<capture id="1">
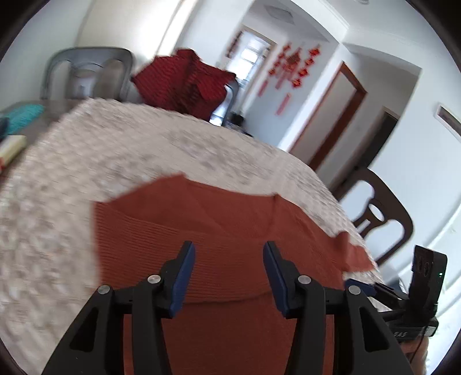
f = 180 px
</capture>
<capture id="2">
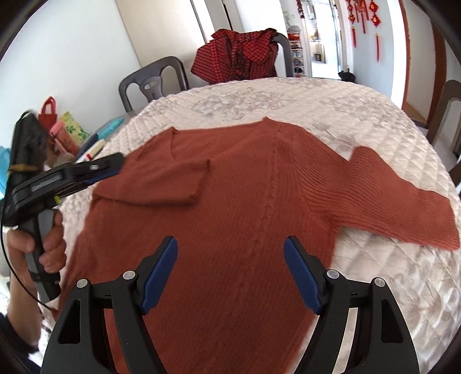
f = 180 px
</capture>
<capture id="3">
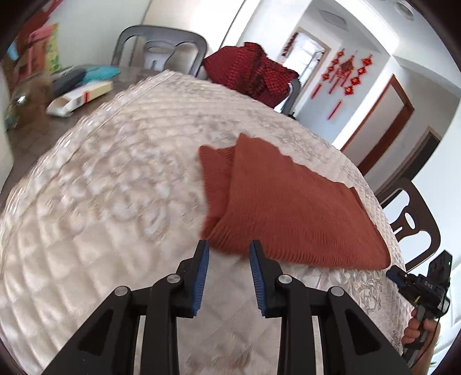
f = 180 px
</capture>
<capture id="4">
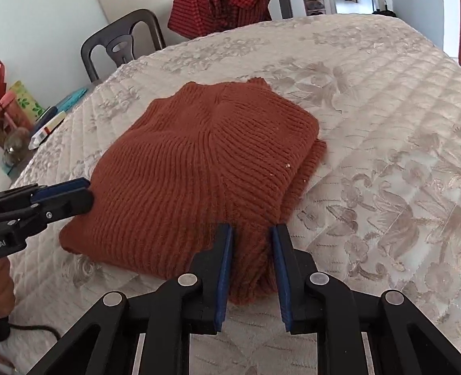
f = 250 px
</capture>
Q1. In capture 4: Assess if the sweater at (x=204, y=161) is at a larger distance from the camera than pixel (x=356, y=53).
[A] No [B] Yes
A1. A

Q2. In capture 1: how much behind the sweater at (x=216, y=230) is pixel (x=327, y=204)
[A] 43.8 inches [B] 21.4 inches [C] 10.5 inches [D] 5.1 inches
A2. C

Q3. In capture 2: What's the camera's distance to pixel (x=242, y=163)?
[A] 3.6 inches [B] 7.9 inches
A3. B

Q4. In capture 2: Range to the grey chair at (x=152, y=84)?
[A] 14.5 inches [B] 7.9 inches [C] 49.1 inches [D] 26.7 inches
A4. D

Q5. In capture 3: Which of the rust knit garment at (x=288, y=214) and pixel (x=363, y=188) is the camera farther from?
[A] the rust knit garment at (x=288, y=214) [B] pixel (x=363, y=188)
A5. B

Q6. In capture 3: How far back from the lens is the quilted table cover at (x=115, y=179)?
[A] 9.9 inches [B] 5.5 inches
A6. B

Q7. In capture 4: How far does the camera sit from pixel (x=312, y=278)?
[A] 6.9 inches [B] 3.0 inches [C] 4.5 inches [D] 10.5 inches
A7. B

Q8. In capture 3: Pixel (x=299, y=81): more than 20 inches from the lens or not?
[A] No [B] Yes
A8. B

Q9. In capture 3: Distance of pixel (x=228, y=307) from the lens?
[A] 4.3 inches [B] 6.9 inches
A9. A

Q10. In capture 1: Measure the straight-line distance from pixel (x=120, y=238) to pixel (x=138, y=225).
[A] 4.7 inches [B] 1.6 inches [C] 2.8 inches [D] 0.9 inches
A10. D

